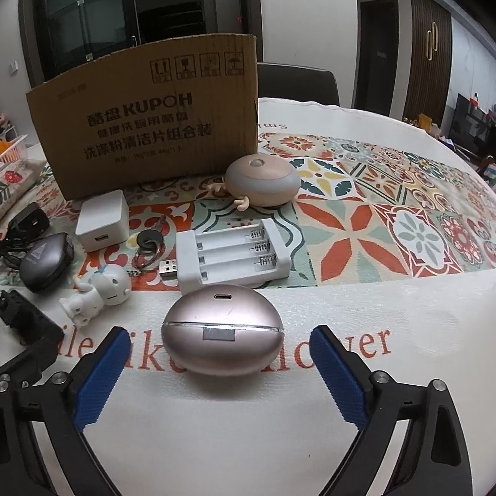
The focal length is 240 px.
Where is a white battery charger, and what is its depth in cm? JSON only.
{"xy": [246, 255], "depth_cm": 16.1}
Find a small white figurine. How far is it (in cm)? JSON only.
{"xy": [104, 286], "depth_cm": 13.3}
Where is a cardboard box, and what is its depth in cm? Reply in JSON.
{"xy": [172, 107], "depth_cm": 17.6}
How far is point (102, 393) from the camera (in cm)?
7.4
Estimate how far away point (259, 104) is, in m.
0.467
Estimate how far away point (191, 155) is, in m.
0.218
